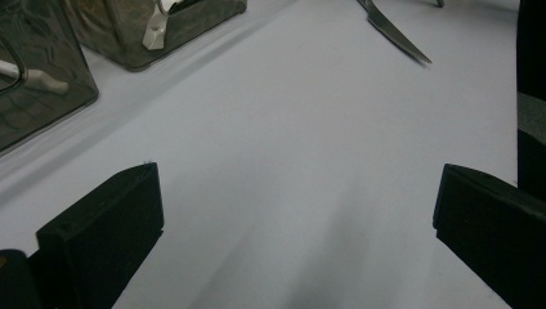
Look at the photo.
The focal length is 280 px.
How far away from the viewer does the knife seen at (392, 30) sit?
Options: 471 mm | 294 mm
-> 294 mm
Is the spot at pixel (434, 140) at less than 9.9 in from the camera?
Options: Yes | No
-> Yes
